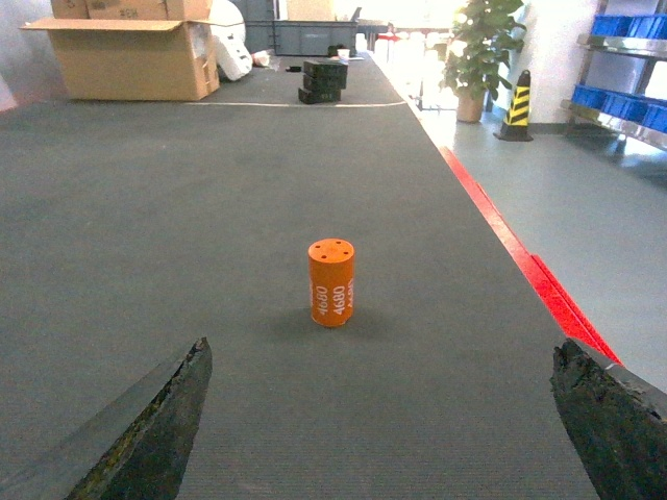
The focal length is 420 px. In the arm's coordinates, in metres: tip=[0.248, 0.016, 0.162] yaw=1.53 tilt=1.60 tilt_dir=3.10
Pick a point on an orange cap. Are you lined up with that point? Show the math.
Orange cap: at (331, 282)
Going straight down, the gripper lands: below the image
Error right in the image ~ -0.022 m
Error up in the image ~ 0.259 m
Image right, in the arm's axes = (cos(yaw), sin(yaw)) = (cos(1.53), sin(1.53)) = (0.041, 0.999)
Image up, in the arm's axes = (-sin(yaw), cos(yaw)) = (-0.999, 0.041)
Move = error right * image right + error up * image up = -0.022 * (0.041, 0.999) + 0.259 * (-0.999, 0.041) = (-0.260, -0.011) m
New position = tip + move = (0.248, 0.016) + (-0.260, -0.011) = (-0.012, 0.005) m
Distance to move = sqrt((-0.260)**2 + (-0.011)**2) = 0.260 m
Lined up (within 0.02 m)? 0.260 >= 0.02, so no
